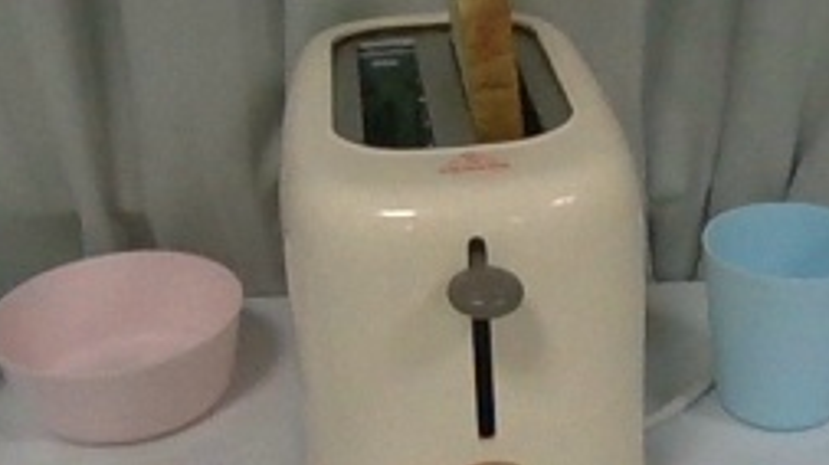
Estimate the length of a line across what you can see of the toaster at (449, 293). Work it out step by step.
Physical size ≈ 12.6 cm
Edge pixels: (289, 293), (643, 293)
Apparent size = 643 − 289 = 354 px
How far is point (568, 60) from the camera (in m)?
0.540
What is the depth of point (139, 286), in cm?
67.1
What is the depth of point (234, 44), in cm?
61.8
